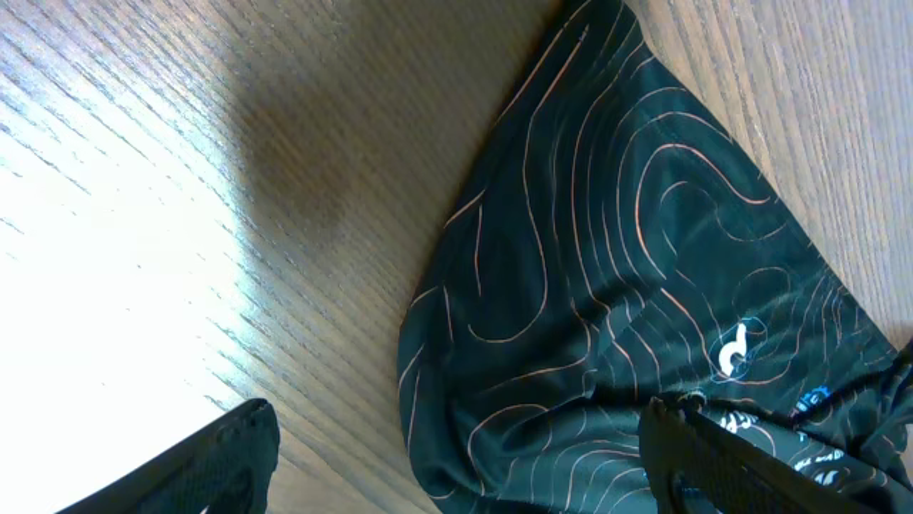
[request] How long is a straight line from the fingertips to the fabric at (629,284), in centimeters?
[reply] 14.5 cm
